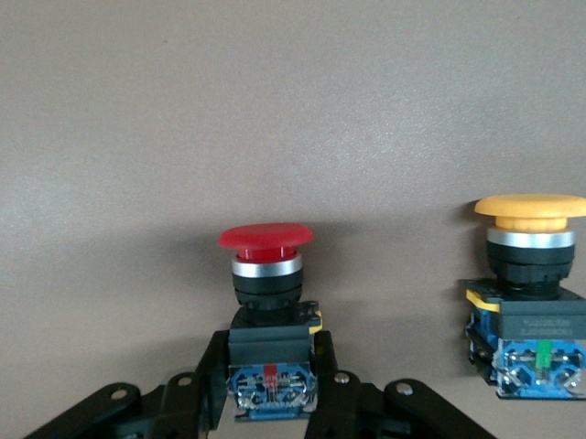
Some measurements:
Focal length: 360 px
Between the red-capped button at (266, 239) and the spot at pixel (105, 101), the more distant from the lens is the spot at pixel (105, 101).
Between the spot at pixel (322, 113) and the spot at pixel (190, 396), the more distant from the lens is the spot at pixel (322, 113).
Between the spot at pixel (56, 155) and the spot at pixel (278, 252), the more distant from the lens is the spot at pixel (56, 155).
